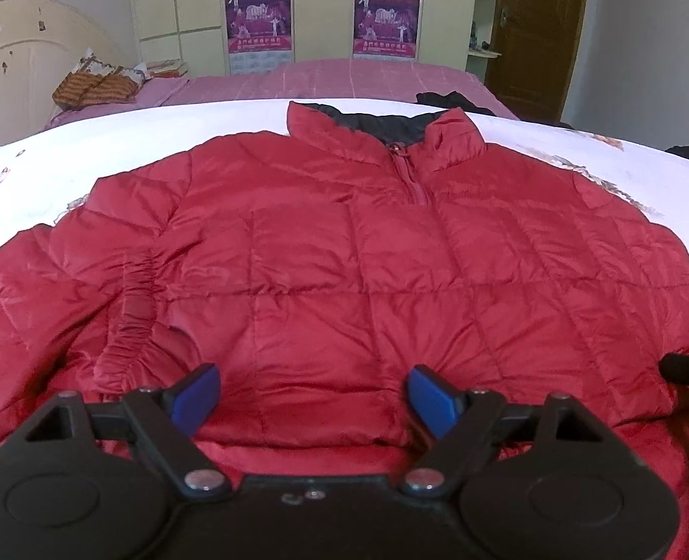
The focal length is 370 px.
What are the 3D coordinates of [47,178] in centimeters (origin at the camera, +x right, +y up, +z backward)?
(-31.3, 11.1, -29.8)

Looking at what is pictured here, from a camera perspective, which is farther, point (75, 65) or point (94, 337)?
point (75, 65)

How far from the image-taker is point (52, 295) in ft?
0.568

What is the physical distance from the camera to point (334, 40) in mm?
1859

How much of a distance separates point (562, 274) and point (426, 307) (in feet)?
0.362

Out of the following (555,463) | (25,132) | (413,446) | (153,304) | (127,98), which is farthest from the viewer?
(127,98)

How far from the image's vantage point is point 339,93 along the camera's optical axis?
50.77 inches

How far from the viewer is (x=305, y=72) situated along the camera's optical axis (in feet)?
4.935

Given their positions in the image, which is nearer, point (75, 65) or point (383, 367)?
point (383, 367)

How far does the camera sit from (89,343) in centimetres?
16.7

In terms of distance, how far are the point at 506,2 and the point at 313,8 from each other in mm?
1355

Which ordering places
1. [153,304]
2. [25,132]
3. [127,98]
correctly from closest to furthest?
[153,304] → [25,132] → [127,98]

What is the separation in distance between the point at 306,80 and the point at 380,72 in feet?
1.196

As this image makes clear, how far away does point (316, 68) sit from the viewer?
1550 millimetres

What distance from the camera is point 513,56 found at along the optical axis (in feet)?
7.146

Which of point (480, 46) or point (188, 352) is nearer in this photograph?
point (188, 352)

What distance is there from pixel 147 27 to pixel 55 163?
1994mm

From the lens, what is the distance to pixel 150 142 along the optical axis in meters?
0.344

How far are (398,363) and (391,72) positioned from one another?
67.36 inches

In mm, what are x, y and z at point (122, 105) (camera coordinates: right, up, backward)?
(-890, 721, -1222)

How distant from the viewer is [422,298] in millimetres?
207

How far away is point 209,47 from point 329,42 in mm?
695

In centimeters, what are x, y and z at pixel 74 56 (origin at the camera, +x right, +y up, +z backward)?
(-115.8, 99.6, -111.5)
